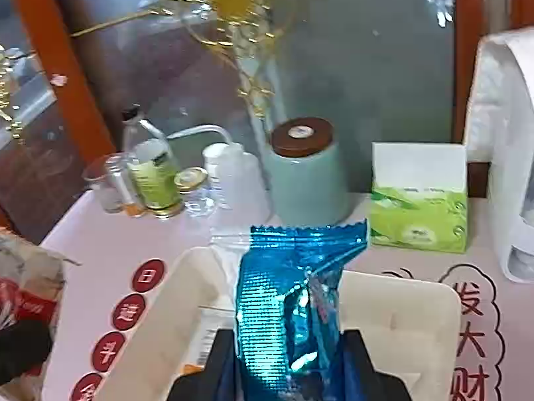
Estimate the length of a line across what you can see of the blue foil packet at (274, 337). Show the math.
Physical size ≈ 2.6 cm
Opposite edges: (237, 334), (338, 343)
Apparent size = √((338 − 237)² + (343 − 334)²) = 101 px
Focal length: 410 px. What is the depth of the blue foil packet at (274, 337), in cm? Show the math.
Depth = focal length × physical size / apparent size = 410 × 2.6 / 101 = 10.6 cm
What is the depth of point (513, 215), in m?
0.38
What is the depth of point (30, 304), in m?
0.13
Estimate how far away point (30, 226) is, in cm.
107.1
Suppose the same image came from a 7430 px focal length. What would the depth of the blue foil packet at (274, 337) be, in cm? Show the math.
Depth = focal length × physical size / apparent size = 7430 × 2.6 / 101 = 191.3 cm
